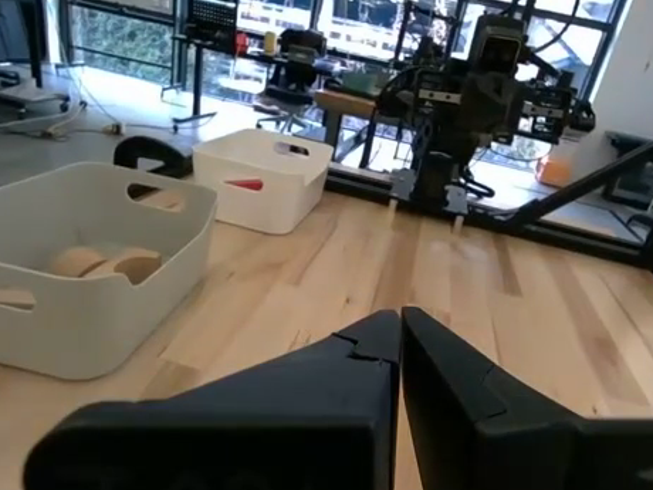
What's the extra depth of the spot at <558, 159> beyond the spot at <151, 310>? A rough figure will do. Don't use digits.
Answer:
three hundred ninety-nine centimetres
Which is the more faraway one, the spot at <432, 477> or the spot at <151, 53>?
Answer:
the spot at <151, 53>
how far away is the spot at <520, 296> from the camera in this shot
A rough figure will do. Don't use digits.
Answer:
fifty-three centimetres
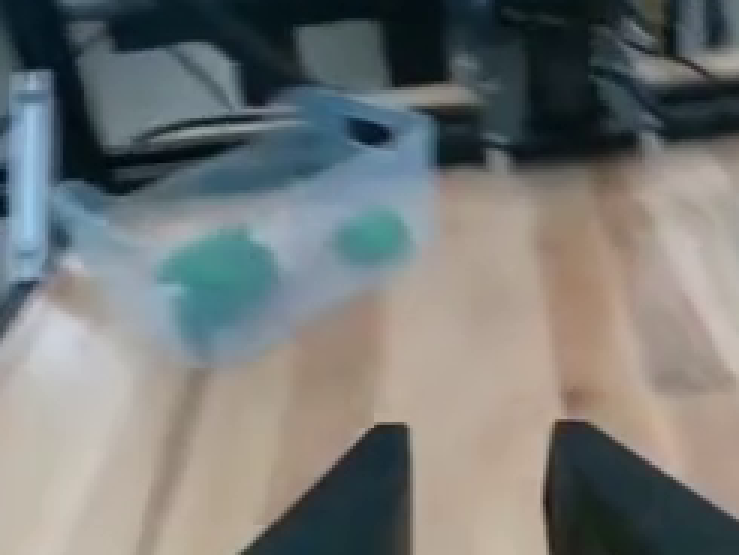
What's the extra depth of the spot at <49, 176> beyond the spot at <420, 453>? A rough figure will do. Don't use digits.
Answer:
twenty-four centimetres
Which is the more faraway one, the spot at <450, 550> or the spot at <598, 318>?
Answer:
the spot at <598, 318>
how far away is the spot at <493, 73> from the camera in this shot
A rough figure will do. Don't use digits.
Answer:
seventy-one centimetres
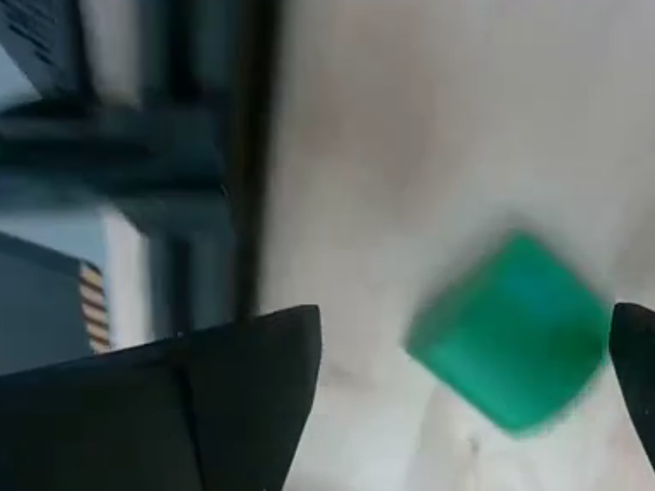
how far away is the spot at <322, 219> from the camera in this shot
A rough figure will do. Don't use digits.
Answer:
thirteen centimetres
